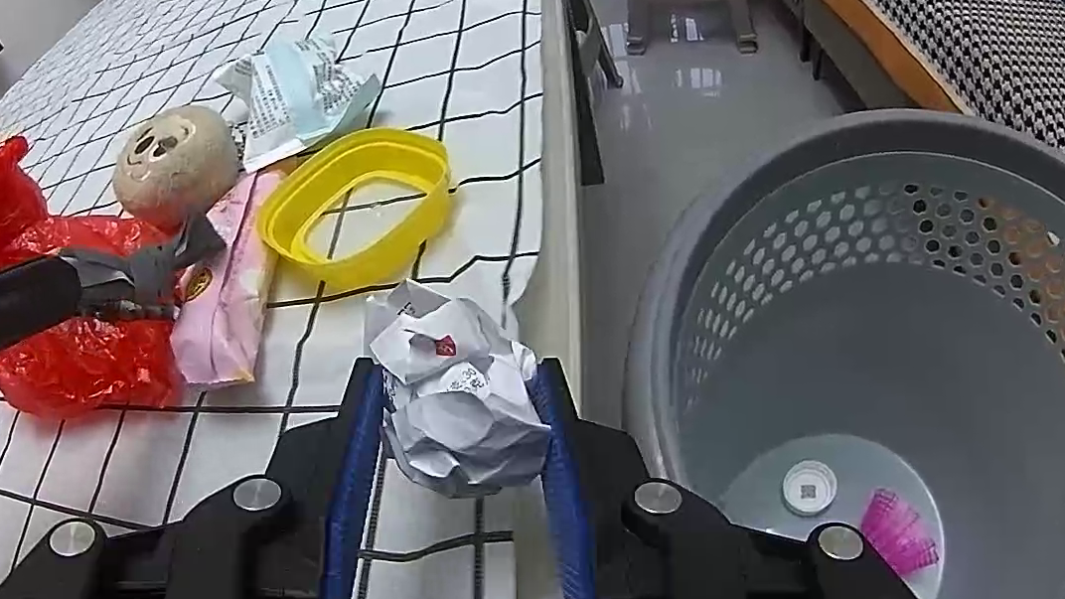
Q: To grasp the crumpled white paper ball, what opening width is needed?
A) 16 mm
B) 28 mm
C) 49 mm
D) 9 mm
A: B) 28 mm
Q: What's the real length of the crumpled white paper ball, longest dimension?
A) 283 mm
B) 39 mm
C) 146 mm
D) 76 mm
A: B) 39 mm
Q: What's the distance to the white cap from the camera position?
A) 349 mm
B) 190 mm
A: A) 349 mm
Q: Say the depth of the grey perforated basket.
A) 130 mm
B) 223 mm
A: B) 223 mm
